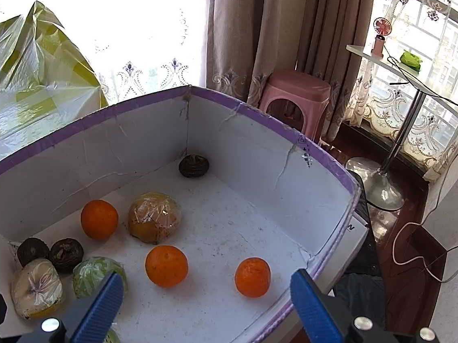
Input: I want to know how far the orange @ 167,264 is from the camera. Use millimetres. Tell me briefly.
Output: Relative to the camera, the orange @ 167,264 sits at a depth of 219 millimetres.
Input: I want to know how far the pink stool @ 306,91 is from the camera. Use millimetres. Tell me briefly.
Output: Relative to the camera, the pink stool @ 306,91 sits at a depth of 914 millimetres.
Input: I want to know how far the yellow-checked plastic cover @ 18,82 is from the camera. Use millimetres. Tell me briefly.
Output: Relative to the camera, the yellow-checked plastic cover @ 18,82 sits at a depth of 315 millimetres.
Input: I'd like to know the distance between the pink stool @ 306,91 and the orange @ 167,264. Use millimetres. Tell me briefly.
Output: The distance from the pink stool @ 306,91 to the orange @ 167,264 is 995 millimetres.
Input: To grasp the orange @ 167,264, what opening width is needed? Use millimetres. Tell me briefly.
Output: The width across the orange @ 167,264 works out to 40 millimetres.
